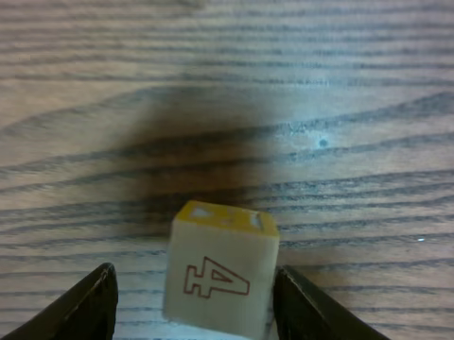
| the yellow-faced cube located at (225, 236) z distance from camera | 8.6 cm |
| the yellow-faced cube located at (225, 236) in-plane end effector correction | right: 0.9 cm, then up: 1.8 cm |
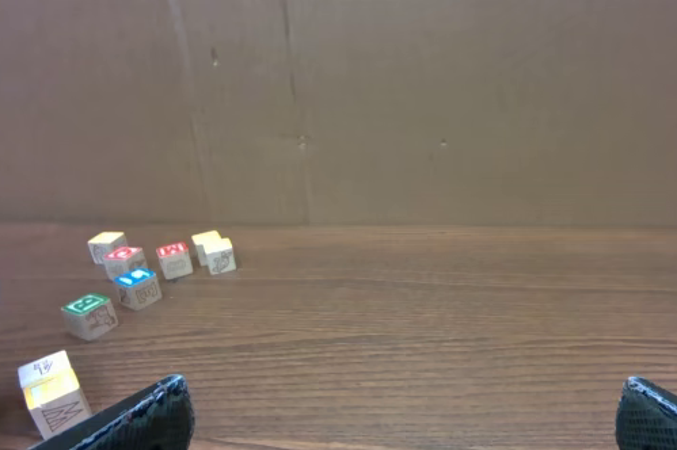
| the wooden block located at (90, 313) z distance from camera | 40.0 cm |
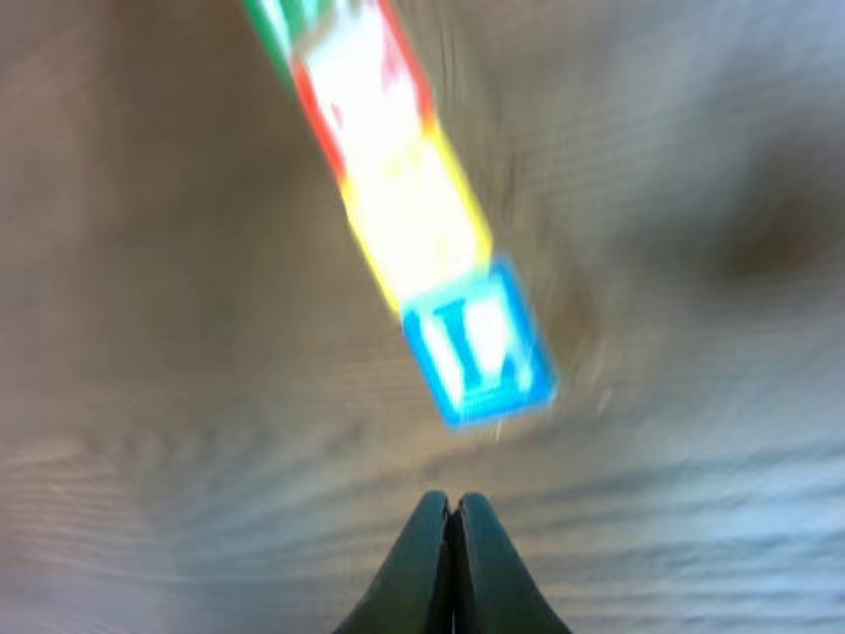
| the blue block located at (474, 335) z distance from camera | 12.1 cm |
